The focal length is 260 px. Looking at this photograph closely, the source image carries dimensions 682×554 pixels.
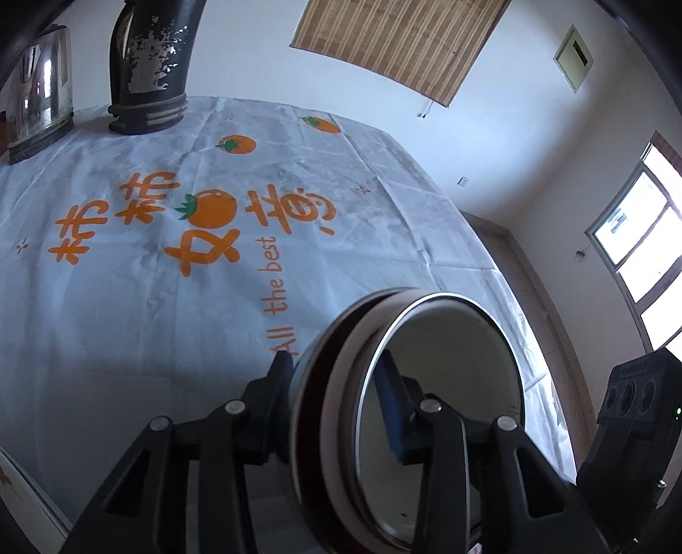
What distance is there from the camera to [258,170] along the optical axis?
0.871ft

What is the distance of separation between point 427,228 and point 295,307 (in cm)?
22.8

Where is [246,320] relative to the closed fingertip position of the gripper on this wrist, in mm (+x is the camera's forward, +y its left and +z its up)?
(30, 56, 16)

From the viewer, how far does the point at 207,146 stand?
266 mm

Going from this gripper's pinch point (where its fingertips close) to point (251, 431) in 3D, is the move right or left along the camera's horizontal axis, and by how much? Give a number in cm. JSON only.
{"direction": "left", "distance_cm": 2.5}

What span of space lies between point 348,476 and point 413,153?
2.145 meters

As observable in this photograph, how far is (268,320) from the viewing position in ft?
0.547

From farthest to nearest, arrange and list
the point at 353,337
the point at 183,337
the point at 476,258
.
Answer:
1. the point at 476,258
2. the point at 183,337
3. the point at 353,337

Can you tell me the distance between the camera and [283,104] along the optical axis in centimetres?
46.4

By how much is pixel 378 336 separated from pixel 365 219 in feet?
0.681

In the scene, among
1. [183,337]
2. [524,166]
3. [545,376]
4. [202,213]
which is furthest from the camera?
[524,166]

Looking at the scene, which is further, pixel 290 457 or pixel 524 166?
pixel 524 166

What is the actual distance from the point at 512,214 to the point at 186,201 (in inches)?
134.90

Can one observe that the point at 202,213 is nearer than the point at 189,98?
Yes

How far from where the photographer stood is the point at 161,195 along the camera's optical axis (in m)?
0.193

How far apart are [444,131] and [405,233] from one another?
194.5cm

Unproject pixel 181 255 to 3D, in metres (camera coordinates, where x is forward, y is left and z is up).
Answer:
(0.168, 0.112, 0.027)

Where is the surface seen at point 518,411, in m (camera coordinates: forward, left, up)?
(0.102, -0.100, -0.065)

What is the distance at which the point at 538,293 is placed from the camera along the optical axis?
2.341 meters

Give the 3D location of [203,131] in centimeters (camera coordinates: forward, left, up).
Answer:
(29.0, 18.7, 23.2)

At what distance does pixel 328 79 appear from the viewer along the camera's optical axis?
1.207 meters

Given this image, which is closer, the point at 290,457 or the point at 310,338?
the point at 290,457

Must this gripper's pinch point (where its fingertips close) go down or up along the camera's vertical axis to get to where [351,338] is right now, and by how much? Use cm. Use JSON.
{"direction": "up", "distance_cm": 1.8}

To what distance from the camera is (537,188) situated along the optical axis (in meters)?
2.213

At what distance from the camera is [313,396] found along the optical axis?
3.10 inches

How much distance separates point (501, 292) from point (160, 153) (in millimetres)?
476

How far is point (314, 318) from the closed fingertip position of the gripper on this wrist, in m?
0.054
